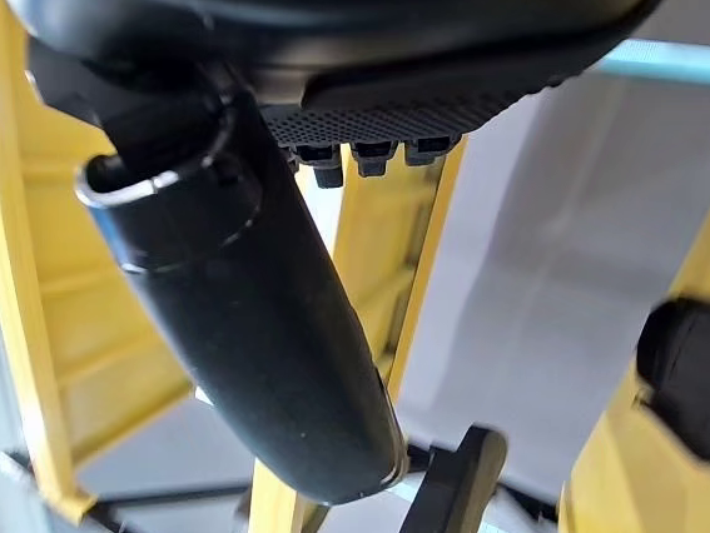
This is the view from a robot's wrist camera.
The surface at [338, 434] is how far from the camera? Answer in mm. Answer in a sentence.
Relative to the camera, the surface at [338, 434] sits at a depth of 77 mm.
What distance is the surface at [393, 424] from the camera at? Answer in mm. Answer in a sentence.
The surface at [393, 424] sits 94 mm from the camera.
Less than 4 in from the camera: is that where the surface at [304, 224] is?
Yep.
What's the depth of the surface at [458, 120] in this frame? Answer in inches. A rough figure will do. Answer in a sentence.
The surface at [458, 120] is at a depth of 3 in.
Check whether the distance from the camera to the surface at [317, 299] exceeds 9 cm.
Nope.
